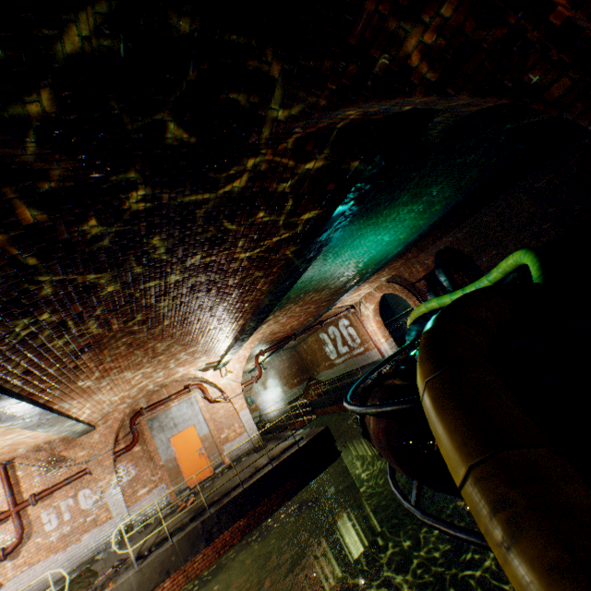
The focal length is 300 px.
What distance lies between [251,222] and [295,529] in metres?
11.3

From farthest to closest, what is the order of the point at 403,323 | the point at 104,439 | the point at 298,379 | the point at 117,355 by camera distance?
the point at 298,379 → the point at 403,323 → the point at 104,439 → the point at 117,355

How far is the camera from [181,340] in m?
7.69

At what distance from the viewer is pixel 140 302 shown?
4.72 m

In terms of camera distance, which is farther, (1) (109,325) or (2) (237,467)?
(2) (237,467)

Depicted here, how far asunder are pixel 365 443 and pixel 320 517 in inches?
352

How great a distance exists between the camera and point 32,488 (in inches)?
392

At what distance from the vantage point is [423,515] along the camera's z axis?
2701 mm

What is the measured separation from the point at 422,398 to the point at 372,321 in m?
17.1

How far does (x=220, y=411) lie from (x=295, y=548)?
5.74 m

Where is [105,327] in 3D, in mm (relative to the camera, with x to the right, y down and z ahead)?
(-3058, 513, 4762)

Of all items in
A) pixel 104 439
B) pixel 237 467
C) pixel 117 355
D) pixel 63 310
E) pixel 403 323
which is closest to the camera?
pixel 63 310

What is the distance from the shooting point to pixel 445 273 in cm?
1244

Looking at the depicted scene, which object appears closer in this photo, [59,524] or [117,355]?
[117,355]

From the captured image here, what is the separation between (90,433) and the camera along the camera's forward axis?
1035cm

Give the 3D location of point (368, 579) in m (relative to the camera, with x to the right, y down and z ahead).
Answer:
(2.52, 9.75, 10.15)

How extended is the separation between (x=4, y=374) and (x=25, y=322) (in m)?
1.19

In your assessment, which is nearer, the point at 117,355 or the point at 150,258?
the point at 150,258

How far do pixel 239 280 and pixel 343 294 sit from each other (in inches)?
284

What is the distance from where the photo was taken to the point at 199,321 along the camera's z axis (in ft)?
22.8

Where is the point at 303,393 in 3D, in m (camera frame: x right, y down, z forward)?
(0.68, 8.50, 25.55)

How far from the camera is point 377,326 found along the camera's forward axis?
59.9ft

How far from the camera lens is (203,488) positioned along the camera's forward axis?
1170 cm
